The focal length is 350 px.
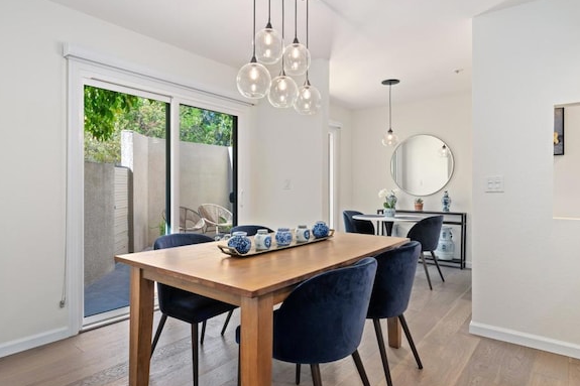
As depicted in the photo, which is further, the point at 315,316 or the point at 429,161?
the point at 429,161

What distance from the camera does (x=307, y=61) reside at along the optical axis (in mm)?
2062

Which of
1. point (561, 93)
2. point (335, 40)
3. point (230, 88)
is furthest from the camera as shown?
point (230, 88)

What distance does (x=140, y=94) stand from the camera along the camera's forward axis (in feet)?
10.1

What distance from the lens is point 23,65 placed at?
7.69 feet

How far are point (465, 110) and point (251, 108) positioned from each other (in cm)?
300

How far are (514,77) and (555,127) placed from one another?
81 centimetres

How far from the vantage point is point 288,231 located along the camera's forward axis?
7.30 ft

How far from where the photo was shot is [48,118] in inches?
97.4

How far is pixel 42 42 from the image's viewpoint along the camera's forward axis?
7.98 feet

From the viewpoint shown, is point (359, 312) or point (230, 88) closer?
point (359, 312)

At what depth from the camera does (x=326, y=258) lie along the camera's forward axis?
6.05ft

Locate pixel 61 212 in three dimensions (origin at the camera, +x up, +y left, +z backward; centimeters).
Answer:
(-14, 169, -255)

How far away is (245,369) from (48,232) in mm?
2007

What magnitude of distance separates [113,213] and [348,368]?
2234 mm

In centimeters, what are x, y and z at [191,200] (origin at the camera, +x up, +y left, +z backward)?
(-7, 102, -358)

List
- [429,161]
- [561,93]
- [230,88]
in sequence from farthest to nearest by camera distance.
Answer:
[429,161] > [230,88] > [561,93]

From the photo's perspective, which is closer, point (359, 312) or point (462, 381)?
point (359, 312)

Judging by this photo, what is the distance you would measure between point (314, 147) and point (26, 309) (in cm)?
276

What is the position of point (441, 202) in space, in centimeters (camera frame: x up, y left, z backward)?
(-13, -219, -519)

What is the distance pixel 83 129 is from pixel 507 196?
3236 millimetres

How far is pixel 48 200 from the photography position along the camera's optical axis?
2482 millimetres

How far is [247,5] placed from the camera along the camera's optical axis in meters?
2.58
